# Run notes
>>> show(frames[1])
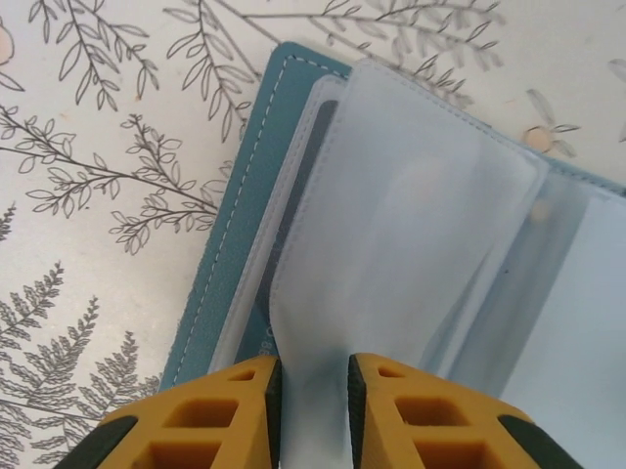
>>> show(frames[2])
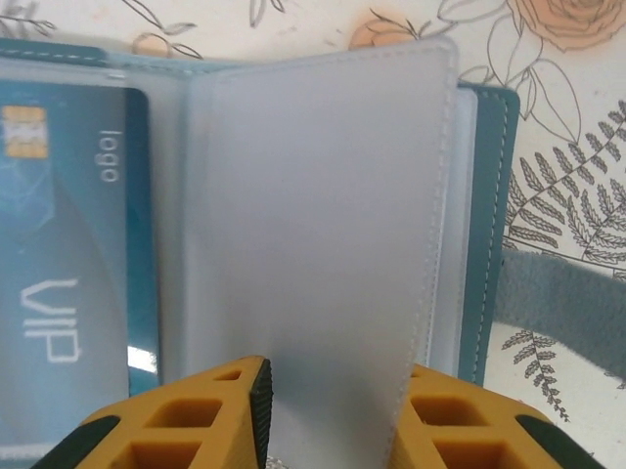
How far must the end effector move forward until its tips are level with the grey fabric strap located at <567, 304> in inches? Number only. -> 0.9
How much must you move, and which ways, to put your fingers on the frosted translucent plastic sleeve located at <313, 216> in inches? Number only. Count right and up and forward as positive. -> (+0.0, +1.7, +0.0)
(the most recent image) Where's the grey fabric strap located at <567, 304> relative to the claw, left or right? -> right
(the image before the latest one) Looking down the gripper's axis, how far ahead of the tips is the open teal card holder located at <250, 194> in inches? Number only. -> 0.7
